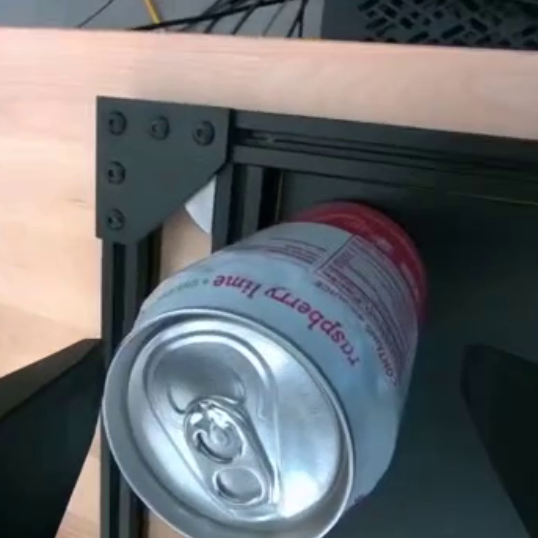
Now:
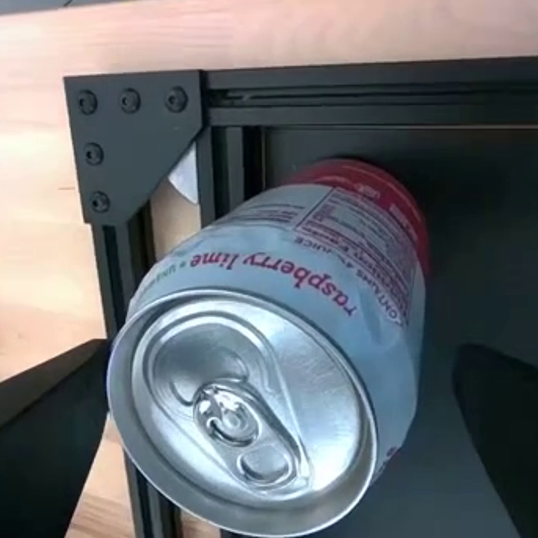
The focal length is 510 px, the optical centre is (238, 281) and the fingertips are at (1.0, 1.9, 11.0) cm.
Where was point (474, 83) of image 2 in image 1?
[488, 158]
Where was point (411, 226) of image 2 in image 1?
[416, 285]
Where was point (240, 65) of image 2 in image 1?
[269, 108]
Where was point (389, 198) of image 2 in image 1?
[401, 254]
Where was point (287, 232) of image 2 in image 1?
[309, 273]
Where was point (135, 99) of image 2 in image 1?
[164, 127]
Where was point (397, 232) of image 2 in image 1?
[404, 292]
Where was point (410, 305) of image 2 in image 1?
[404, 363]
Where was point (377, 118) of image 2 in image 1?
[395, 177]
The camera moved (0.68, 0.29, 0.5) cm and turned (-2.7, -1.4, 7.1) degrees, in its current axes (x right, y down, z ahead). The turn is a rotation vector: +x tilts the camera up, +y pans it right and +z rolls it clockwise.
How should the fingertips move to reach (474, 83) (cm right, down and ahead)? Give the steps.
In image 1: (488, 158)
Lens distortion: small
Corrected for the turn = (488, 158) rotated by (2.7, 1.4, -7.1) degrees = (488, 99)
Disparity in y = 99 − 83 = 16 px
Pixels from centre = 99 − 281 = -182 px
Depth = (focal length × move down − pixels from centre × move ahead) ÷ disparity = (510 × 0.29 − (-182) × 0.5) ÷ 16 = (147.9 − (-91)) ÷ 16 = 238.9 ÷ 16 = 14.9 cm
Right of the camera = (x − centre x) × depth ÷ focal length = (474 − 238) × 14.9 ÷ 510 = 6.9 cm
Down from the camera = (y − centre y) × depth ÷ focal length = (83 − 281) × 14.9 ÷ 510 = -5.8 cm
From the fingertips = (right, down, depth) − fingertips = (6.9, -5.8, 14.9) − (1.0, 1.9, 11.0) = (5.9, -7.7, 3.9) cm
Between the fingers? no
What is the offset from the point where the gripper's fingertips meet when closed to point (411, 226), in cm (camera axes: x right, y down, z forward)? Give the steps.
In image 1: (416, 285)
Lens distortion: small
Corrected for the turn = (416, 285) rotated by (2.7, 1.4, -7.1) degrees = (428, 238)
Disparity in x = 428 − 411 = 17 px
Pixels from centre = 428 − 238 = 190 px
Depth = (focal length × move right − pixels from centre × move ahead) ÷ disparity = (510 × 0.68 − 190 × 0.5) ÷ 17 = (346.8 − 95) ÷ 17 = 251.8 ÷ 17 = 14.8 cm
Right of the camera = (x − centre x) × depth ÷ focal length = (411 − 238) × 14.8 ÷ 510 = 5.0 cm
Down from the camera = (y − centre y) × depth ÷ focal length = (226 − 281) × 14.8 ÷ 510 = -1.6 cm
From the fingertips = (right, down, depth) − fingertips = (5.0, -1.6, 14.8) − (1.0, 1.9, 11.0) = (4.0, -3.5, 3.8) cm
Between the fingers? no
